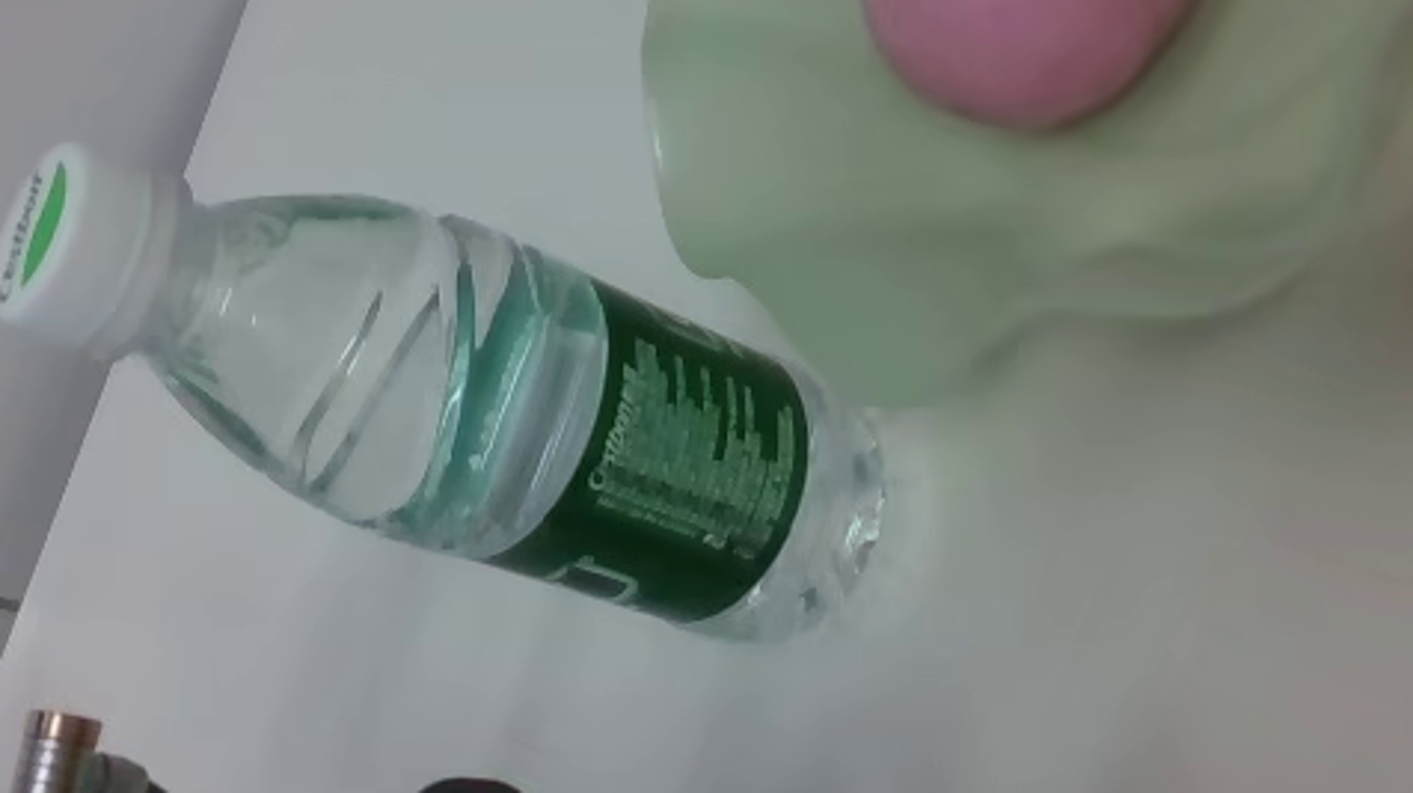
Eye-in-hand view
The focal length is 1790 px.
I need the width of the bottle. Measure in centimeters.

5.8 centimeters.

Guess the length of the bottle. Measure in centimeters.

17.8 centimeters.

